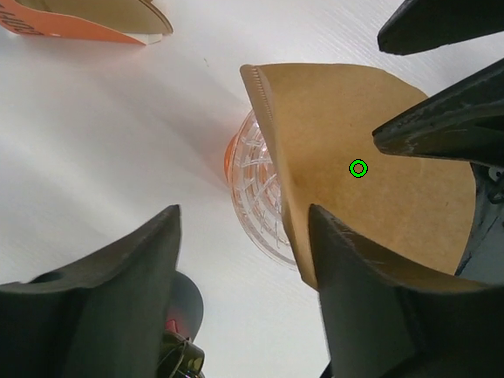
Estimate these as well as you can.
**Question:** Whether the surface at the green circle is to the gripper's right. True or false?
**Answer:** True

